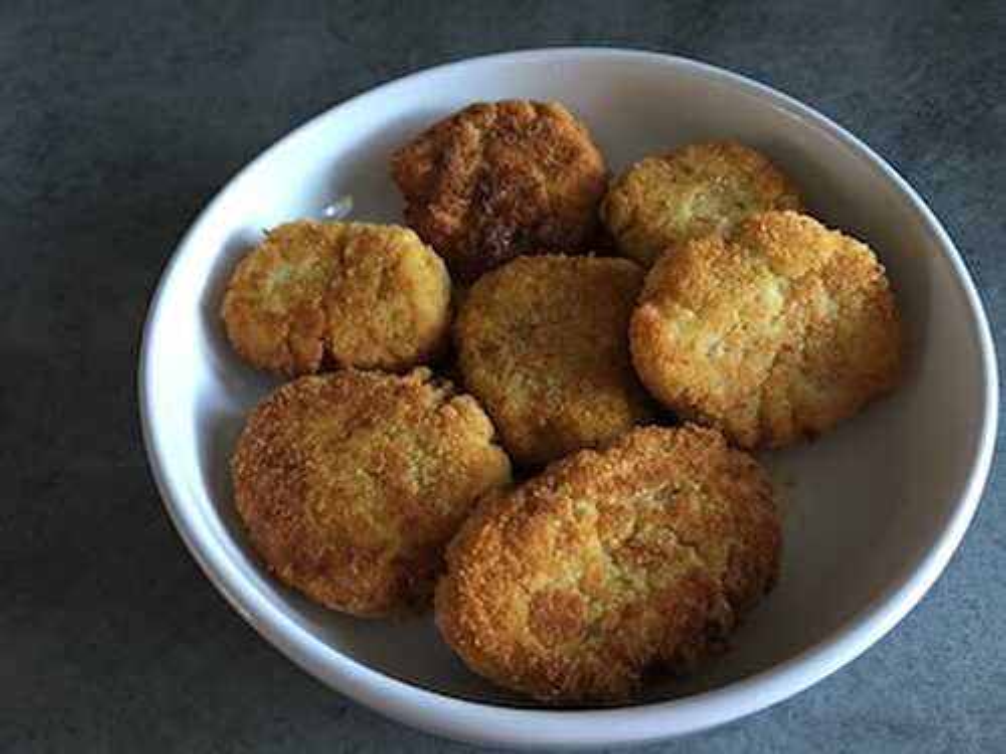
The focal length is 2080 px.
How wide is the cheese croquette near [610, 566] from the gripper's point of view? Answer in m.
~0.053 m
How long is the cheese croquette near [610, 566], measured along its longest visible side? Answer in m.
~0.080 m
